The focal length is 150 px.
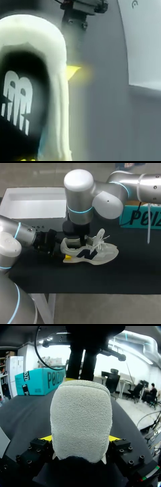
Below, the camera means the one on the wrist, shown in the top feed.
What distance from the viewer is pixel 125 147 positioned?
0.784ft

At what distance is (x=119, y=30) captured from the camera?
25.7 cm

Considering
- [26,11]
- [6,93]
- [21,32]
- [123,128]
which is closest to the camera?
[21,32]

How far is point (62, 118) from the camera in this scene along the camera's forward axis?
97 mm

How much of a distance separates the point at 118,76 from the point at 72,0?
152 millimetres

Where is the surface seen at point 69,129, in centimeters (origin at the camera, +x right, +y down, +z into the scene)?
(-1.3, 6.5, 19.6)

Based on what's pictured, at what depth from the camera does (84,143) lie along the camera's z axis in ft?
0.670

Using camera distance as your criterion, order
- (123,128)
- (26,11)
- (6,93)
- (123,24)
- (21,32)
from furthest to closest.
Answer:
(123,24), (123,128), (26,11), (6,93), (21,32)

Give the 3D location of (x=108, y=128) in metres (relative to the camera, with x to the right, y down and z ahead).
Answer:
(0.047, 0.071, 0.224)

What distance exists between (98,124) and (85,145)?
0.118 feet

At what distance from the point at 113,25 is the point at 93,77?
0.347ft

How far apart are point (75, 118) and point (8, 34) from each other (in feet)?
0.512

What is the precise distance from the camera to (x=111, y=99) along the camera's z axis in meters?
0.231

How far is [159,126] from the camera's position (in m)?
0.287

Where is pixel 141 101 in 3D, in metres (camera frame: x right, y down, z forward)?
(0.113, 0.032, 0.262)

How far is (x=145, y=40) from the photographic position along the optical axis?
218 mm

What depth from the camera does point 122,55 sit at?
25.1cm

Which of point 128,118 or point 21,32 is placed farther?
point 128,118

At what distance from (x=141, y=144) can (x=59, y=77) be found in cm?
24.4

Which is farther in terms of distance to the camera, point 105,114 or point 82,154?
point 105,114

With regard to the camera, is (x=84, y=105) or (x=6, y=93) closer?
(x=6, y=93)

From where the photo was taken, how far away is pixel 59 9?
21.1cm

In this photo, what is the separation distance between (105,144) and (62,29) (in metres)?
0.177
